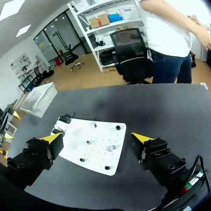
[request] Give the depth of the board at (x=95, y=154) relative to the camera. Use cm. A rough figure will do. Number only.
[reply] 24
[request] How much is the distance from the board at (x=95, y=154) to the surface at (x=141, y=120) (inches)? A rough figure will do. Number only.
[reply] 7
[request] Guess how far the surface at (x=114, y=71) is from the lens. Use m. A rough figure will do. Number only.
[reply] 1.90
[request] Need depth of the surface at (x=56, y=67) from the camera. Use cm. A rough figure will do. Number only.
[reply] 417
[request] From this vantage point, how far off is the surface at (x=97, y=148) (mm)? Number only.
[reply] 251
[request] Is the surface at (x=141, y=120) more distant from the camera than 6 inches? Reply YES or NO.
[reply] YES
